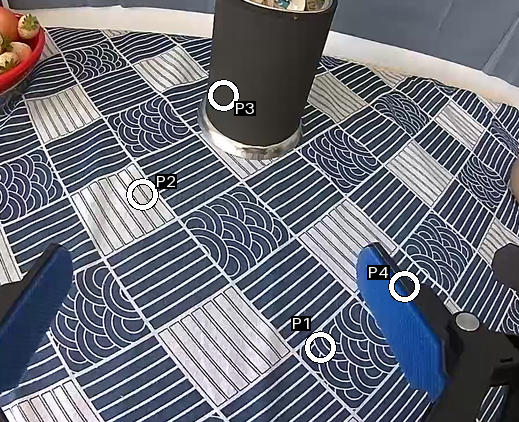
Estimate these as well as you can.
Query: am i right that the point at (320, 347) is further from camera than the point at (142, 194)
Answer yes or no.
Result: No
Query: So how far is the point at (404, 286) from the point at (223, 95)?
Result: About 27.0 cm
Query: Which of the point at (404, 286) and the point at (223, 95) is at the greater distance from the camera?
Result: The point at (223, 95)
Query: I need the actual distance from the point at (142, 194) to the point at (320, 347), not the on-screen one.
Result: About 20.7 cm
